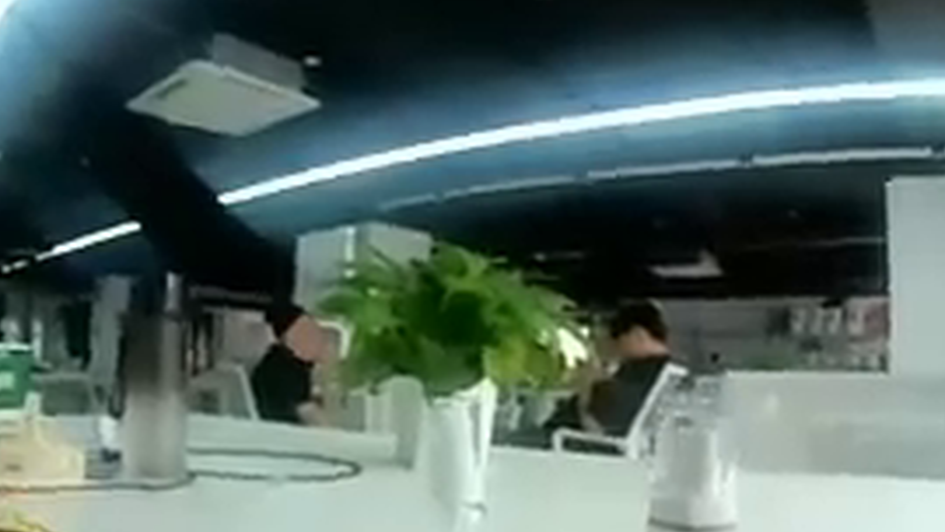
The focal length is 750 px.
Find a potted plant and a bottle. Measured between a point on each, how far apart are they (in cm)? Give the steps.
Potted plant: pixel (453, 323), depth ≈ 95.0 cm
Bottle: pixel (694, 470), depth ≈ 27.5 cm
Difference in the image plane ≈ 19.5 cm
Depth difference = 95.0 - 27.5 = 67.5 cm
Distance = √(difference in the image plane² + depth difference²) = √(19.5² + 67.5²) = 70.3 cm
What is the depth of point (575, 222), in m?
5.67
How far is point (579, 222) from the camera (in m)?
5.67
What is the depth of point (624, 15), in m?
3.25
